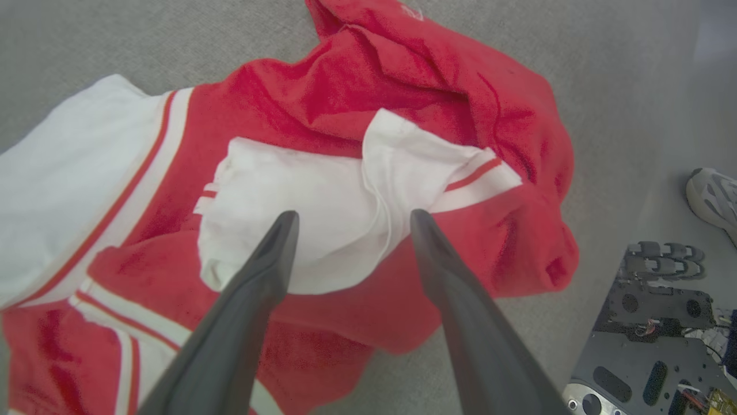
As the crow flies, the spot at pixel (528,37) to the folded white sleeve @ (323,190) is 20.6 cm.
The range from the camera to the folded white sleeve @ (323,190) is 12.1 cm.
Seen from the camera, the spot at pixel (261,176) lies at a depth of 12.5 cm.
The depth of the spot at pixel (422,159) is 12.2 cm.
